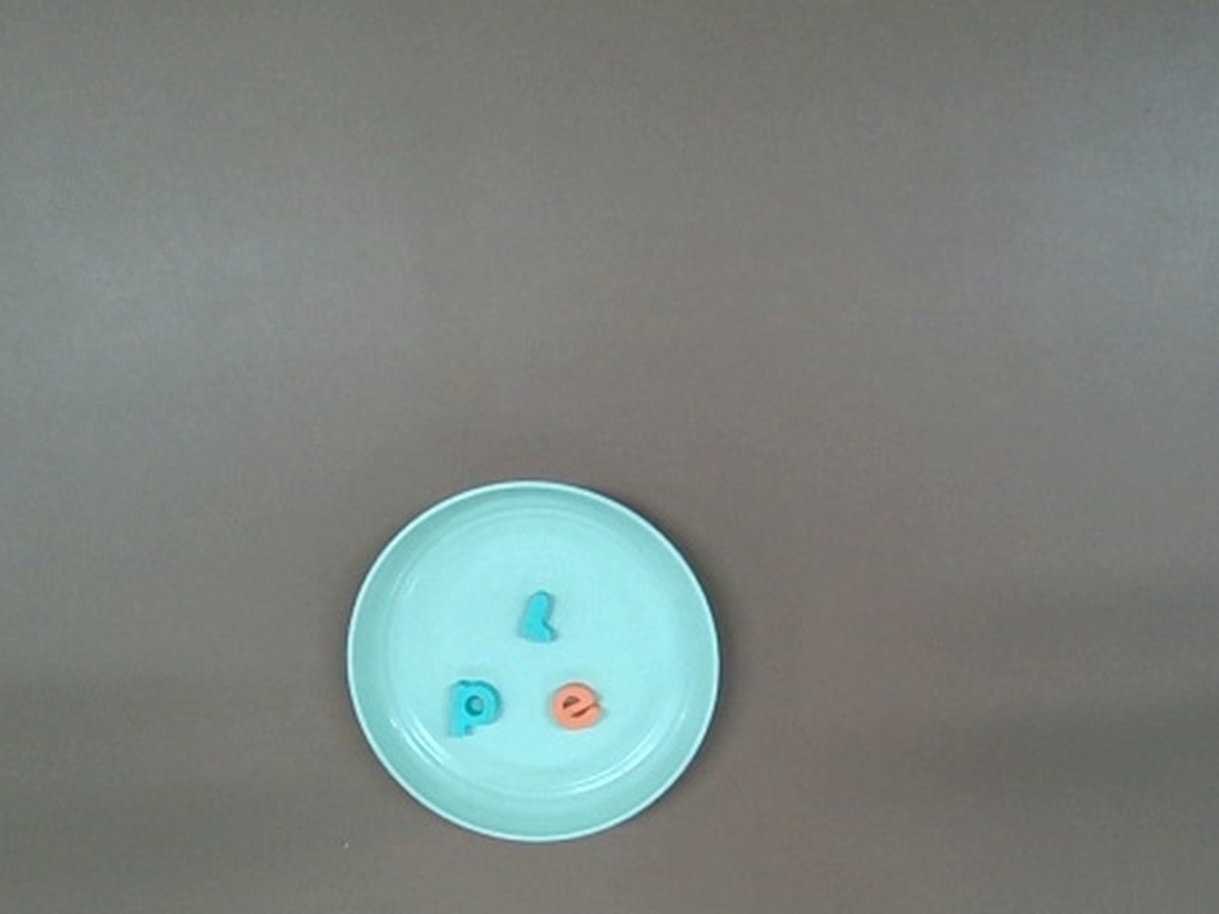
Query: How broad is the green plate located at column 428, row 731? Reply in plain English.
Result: In reality, the green plate located at column 428, row 731 is 7.9 inches wide.
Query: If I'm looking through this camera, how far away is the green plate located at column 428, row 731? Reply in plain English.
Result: Relative to the camera, the green plate located at column 428, row 731 sits at a depth of 22.6 inches.
